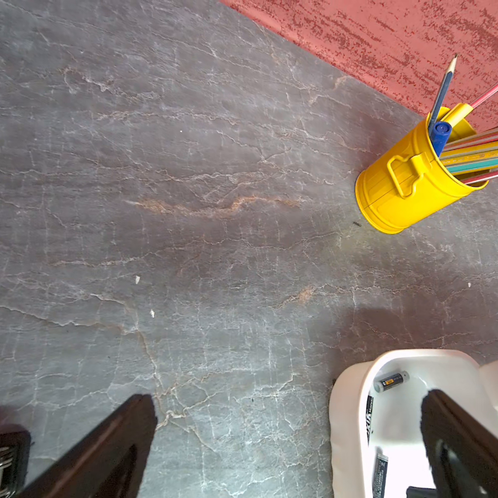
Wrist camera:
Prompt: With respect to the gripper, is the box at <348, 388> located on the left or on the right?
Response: The box at <348, 388>? right.

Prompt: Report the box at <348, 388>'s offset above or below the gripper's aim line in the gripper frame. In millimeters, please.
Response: Move 114 mm down.

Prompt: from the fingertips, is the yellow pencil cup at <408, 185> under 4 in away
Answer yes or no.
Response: no

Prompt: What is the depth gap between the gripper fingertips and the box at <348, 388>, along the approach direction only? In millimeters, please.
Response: The box at <348, 388>: 95 mm.

